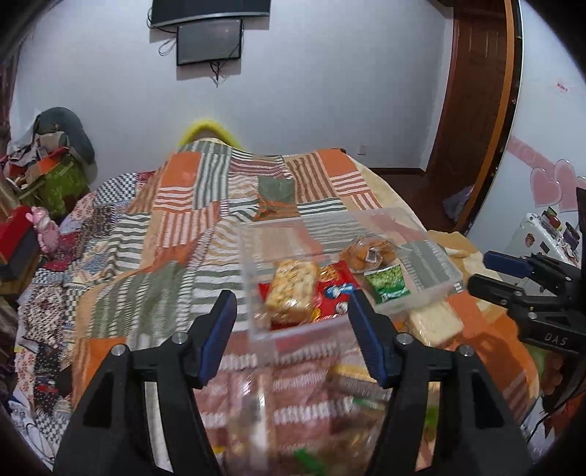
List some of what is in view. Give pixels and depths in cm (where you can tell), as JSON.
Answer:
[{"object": "clear plastic box", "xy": [256, 293]}, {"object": "pale wafer pack", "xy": [434, 324], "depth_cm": 21.3}, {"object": "wooden door", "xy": [476, 92]}, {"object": "red snack bag", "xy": [335, 289], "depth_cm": 25.5}, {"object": "green pea packet", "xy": [386, 282], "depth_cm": 27.4}, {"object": "patchwork quilt", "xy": [176, 227], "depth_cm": 51.1}]

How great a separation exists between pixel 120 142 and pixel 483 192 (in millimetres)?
2364

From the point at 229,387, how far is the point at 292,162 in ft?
2.333

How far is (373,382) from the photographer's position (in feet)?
0.531

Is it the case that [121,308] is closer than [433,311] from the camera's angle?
No

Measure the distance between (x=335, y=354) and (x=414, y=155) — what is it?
7.854 feet

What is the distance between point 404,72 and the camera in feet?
4.474

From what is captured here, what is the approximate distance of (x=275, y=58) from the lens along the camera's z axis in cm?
112.1

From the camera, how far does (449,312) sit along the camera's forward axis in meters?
0.224

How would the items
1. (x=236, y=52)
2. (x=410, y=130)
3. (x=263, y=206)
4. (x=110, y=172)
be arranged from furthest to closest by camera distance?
(x=410, y=130)
(x=110, y=172)
(x=236, y=52)
(x=263, y=206)

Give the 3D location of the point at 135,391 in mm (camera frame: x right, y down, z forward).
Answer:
(-54, 53, 48)

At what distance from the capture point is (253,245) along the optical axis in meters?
0.303

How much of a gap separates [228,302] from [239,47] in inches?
57.73

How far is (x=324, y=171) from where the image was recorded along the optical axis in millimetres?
709

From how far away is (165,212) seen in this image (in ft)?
1.711

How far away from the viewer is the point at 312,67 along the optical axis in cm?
122.2

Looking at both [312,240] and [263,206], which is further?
[263,206]

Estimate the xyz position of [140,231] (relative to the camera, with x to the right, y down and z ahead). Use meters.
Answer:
(-0.376, -0.013, 0.461)
